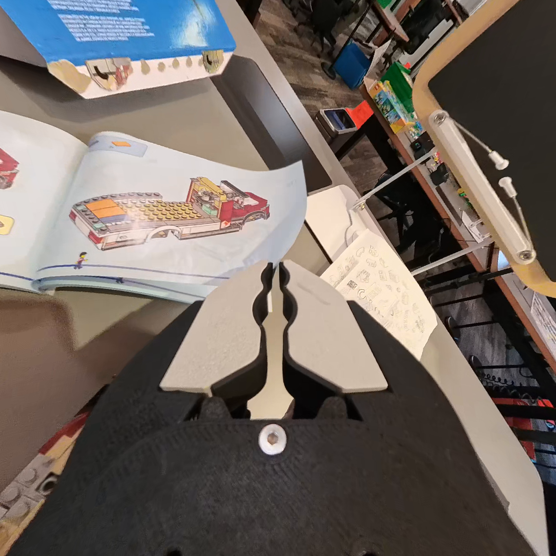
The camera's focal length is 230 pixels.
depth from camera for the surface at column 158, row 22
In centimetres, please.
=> 21.1 centimetres.
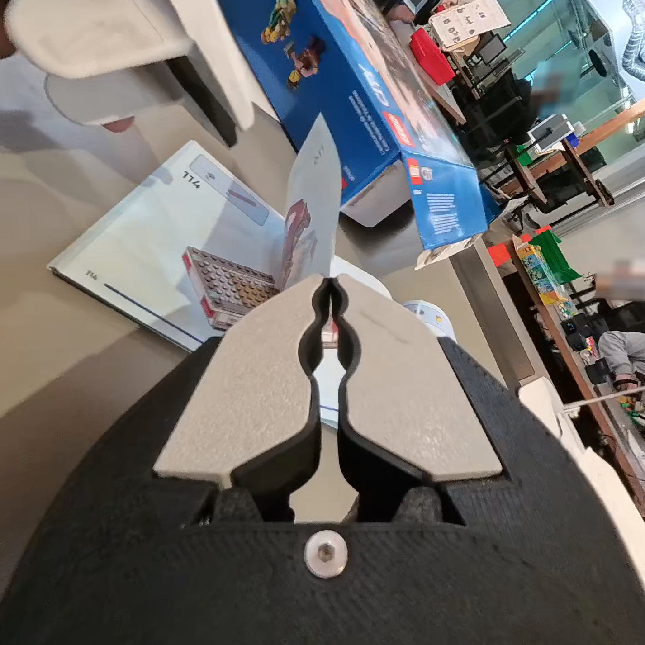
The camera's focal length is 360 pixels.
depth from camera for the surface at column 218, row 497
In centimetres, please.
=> 6.3 centimetres.
